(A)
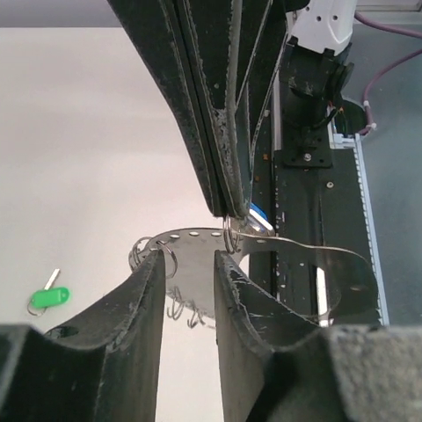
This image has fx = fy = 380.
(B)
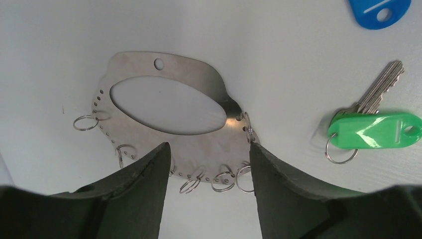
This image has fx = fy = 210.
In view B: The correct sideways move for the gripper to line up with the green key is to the right.
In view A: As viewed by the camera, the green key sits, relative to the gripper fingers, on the left.
